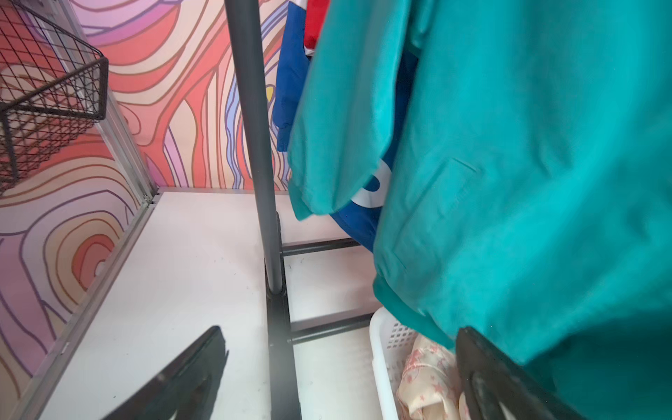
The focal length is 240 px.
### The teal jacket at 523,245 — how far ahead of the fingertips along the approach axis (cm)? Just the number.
6.9

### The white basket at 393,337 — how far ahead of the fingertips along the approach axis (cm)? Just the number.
18.2

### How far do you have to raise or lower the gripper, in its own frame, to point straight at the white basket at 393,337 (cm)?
25.3 down

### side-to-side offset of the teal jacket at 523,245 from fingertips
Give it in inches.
5.0 right

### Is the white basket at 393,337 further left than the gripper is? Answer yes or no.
no

